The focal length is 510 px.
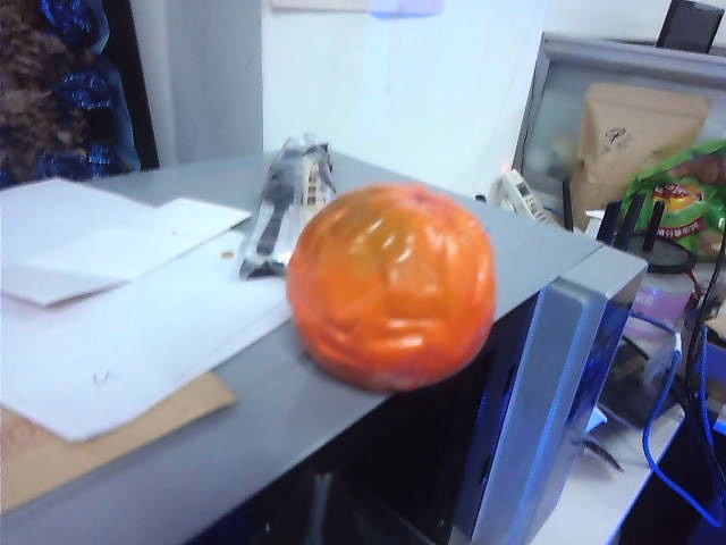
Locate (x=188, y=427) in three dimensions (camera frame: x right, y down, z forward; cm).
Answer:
(-6.2, 5.2, 17.3)

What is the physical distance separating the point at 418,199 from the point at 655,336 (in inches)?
24.83

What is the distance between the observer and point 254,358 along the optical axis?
209mm

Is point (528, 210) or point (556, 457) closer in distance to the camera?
point (556, 457)

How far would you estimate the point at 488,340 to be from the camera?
267mm

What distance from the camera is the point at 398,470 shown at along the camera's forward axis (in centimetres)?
37.9

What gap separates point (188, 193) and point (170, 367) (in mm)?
195

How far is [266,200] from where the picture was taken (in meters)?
0.348

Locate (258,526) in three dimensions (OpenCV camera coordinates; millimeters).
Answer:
(-36, 79, 162)

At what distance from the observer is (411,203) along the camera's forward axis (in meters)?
0.172

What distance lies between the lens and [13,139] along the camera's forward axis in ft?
1.449

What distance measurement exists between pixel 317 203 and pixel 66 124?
28.7 centimetres

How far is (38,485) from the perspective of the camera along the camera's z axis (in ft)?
0.476

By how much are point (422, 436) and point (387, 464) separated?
53 millimetres

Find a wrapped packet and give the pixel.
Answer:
(284, 204)

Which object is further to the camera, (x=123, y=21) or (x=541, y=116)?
(x=541, y=116)

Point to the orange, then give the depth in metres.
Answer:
[390,284], 0.160 metres

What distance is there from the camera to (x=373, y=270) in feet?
0.529

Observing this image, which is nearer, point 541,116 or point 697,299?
point 697,299
